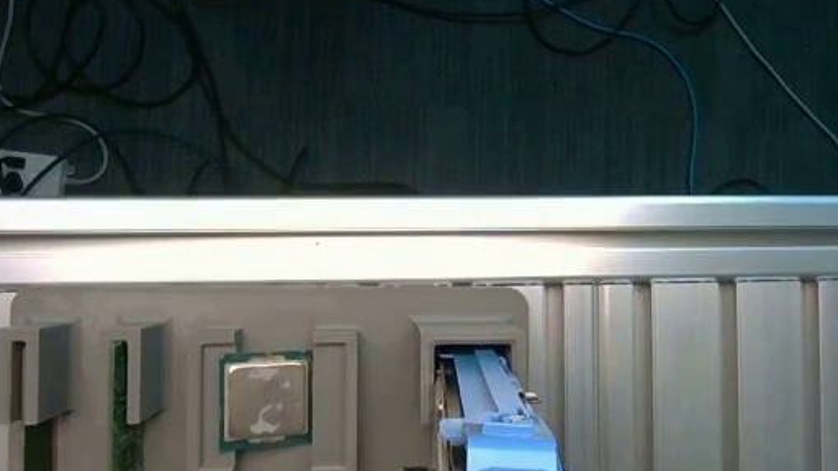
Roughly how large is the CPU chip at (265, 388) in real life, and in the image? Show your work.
Real size ≈ 3.5 cm
Edge pixels: (265, 354), (265, 445)
Apparent size = 445 − 354 = 91 px
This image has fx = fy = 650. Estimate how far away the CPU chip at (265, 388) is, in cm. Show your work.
Depth = focal length × real size / apparent size = 650 × 3.5 / 91 = 25.0 cm
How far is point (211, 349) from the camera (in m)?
0.25
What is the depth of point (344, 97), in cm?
110.3
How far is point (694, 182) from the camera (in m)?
1.16
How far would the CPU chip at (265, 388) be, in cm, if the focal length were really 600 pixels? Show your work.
Depth = focal length × real size / apparent size = 600 × 3.5 / 91 = 23.1 cm
